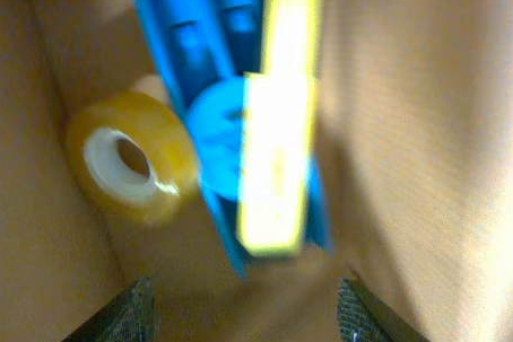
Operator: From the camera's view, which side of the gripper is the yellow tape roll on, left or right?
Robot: Left
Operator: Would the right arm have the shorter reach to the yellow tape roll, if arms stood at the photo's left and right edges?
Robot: No
